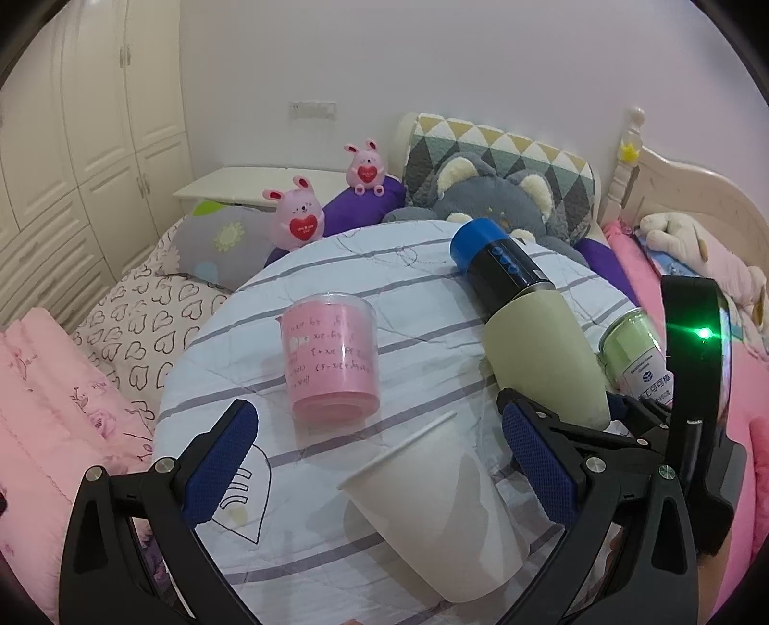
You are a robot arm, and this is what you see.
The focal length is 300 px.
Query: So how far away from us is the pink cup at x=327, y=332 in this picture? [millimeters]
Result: The depth is 175 millimeters.
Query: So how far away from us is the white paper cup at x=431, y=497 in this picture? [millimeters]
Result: The depth is 104 millimeters.
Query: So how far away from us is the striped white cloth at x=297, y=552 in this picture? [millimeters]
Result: The depth is 124 millimeters.
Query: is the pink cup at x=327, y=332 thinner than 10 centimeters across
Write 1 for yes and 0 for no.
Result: 1
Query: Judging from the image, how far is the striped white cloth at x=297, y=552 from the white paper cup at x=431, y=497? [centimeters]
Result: It comes to 9.2 centimeters.
